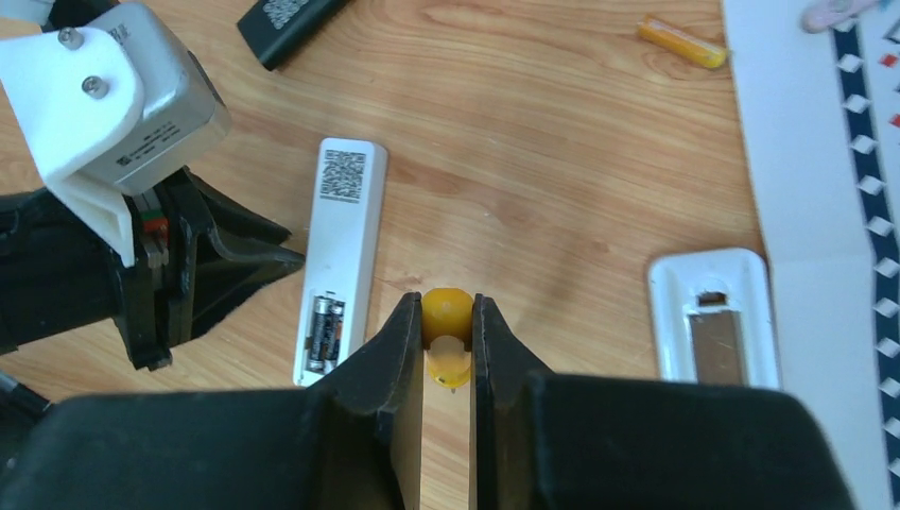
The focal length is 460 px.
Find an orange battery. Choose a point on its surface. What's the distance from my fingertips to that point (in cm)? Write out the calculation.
Where the fingertips would meet: pixel (427, 307), depth: about 14.9 cm
Orange battery: pixel (702, 52), depth: about 21.2 cm
Forward = object depth - fingertip depth = 21.2 - 14.9 = 6.3 cm
Right of the fingertips: about 12.7 cm
Down from the fingertips: about -11.2 cm
Straight-line distance = sqrt(forward^2 + right^2 + down^2) = sqrt(6.3^2 + 12.7^2 + (-11.2)^2) = 18.1 cm
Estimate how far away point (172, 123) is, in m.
0.125
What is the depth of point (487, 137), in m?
0.254
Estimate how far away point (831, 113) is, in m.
0.203
